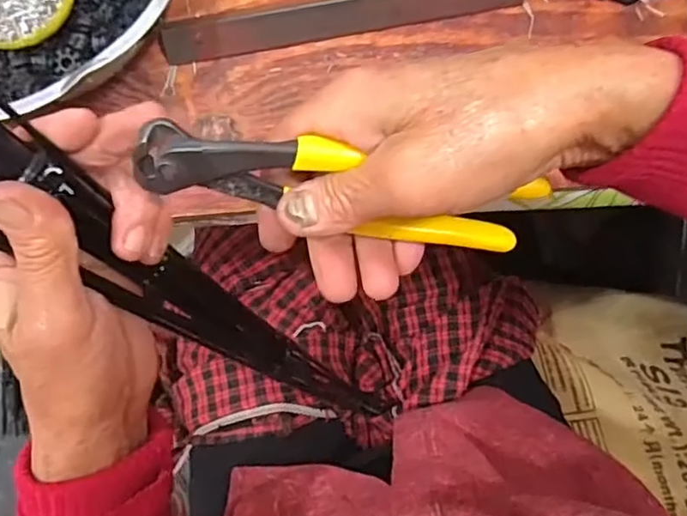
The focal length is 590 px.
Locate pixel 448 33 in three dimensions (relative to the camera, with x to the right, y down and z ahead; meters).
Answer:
(0.078, -0.169, 0.433)

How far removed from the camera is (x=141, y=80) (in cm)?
41.2

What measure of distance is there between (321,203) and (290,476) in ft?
1.062

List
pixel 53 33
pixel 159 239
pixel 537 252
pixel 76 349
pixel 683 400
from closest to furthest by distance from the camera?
1. pixel 76 349
2. pixel 159 239
3. pixel 53 33
4. pixel 683 400
5. pixel 537 252

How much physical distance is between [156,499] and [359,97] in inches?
8.59

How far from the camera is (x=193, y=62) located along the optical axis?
41.5cm

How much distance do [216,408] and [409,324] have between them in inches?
8.18

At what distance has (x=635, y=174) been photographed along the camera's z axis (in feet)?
0.696

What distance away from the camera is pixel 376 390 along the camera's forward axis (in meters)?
0.583

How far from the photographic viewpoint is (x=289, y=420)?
0.545m

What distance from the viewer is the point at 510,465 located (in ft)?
1.604

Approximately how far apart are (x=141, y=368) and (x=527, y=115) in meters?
0.202

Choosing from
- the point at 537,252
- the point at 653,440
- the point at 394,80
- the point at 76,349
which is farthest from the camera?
the point at 537,252

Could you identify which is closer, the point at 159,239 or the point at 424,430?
the point at 159,239

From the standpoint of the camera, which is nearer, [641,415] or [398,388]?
[398,388]

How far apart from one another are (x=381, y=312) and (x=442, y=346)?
0.309 ft

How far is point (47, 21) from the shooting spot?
15.05 inches

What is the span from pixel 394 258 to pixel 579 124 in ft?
0.336

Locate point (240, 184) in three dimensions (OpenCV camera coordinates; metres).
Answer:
(-0.042, -0.030, 0.240)

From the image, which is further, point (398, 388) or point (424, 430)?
point (398, 388)

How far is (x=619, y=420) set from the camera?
900 mm

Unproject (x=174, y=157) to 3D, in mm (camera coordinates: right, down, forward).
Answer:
(-64, -38, 222)

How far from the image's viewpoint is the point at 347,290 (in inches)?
10.08
